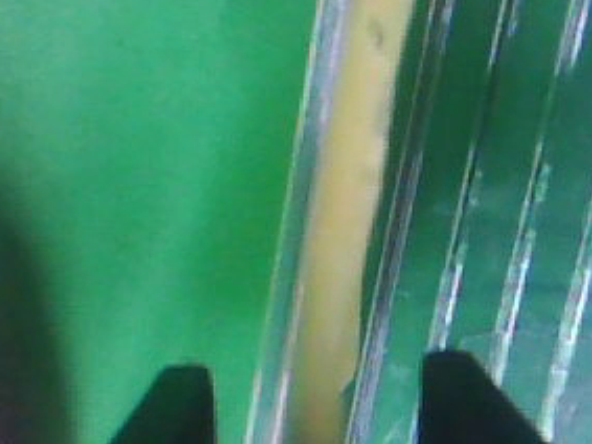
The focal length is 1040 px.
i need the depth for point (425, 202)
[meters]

0.183 meters.

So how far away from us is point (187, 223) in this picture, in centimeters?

18.8 centimeters.

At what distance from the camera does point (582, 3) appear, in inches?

6.7 inches.

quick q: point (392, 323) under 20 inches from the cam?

Yes.

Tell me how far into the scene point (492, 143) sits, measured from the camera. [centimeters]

17.9 centimeters.

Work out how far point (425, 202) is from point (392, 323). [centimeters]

2.3 centimeters.

